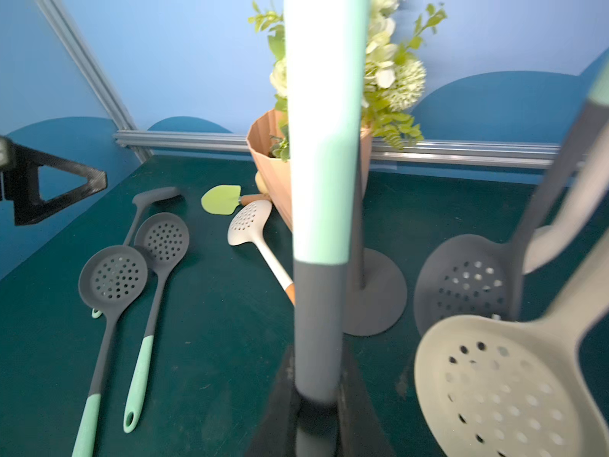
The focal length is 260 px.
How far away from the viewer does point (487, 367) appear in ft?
0.62

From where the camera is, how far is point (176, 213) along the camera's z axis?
59.8 centimetres

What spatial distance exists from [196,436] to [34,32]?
811 mm

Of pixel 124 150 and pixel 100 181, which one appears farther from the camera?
pixel 124 150

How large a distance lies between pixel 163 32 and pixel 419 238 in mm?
663

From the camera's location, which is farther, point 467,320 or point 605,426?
point 467,320

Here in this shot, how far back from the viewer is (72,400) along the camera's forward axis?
0.36 m

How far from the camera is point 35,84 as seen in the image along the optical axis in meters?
0.56

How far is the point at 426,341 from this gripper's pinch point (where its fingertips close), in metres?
0.16

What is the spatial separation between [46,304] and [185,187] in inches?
13.35

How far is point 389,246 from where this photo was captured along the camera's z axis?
0.45m

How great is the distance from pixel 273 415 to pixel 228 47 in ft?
2.03

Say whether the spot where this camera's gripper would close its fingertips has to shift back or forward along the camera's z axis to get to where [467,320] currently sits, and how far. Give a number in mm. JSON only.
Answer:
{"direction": "forward", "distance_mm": 102}

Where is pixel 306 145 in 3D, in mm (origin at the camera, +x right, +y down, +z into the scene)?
(1, -15, 48)

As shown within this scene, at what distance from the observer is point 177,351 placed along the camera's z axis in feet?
1.26

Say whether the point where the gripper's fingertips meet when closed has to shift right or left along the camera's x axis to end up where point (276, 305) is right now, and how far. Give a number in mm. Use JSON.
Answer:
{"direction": "left", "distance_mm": 44}

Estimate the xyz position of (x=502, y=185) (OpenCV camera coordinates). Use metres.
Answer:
(0.383, -0.078, 0.489)

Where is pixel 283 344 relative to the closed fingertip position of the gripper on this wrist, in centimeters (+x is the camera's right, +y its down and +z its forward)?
(-3.0, 10.4, 26.8)

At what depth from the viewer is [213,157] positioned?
0.74 m

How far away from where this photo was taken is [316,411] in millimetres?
71

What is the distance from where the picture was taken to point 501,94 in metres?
0.41

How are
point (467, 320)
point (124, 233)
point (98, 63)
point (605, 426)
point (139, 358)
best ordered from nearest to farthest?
point (605, 426)
point (467, 320)
point (139, 358)
point (124, 233)
point (98, 63)

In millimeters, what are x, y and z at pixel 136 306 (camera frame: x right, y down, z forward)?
(-286, 122, 445)

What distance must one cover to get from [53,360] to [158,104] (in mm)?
576

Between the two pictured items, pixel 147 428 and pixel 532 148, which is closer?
pixel 147 428

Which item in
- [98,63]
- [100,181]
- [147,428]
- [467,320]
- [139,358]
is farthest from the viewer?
[98,63]

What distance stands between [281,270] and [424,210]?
29.2 centimetres
